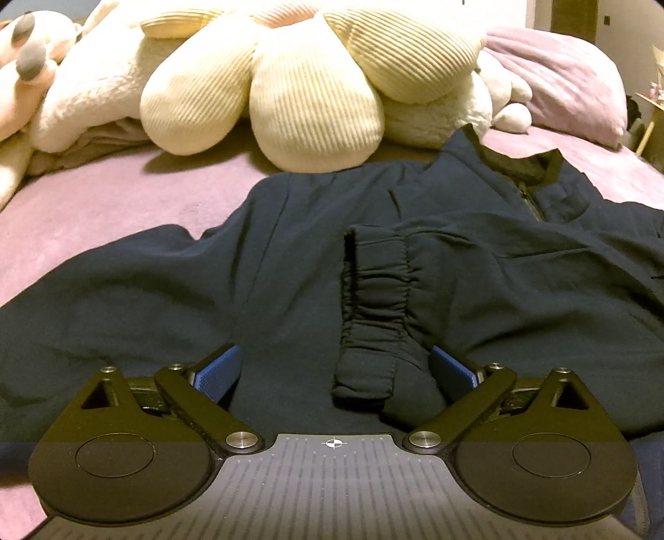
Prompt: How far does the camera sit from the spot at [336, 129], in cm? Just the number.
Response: 29.0

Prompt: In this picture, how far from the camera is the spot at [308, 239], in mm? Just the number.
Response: 186

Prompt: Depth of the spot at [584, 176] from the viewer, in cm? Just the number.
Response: 25.8

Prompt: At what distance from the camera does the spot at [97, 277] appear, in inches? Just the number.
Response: 6.5

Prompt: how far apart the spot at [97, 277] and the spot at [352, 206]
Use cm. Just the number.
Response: 18.6

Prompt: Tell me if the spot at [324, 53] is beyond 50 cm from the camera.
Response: No

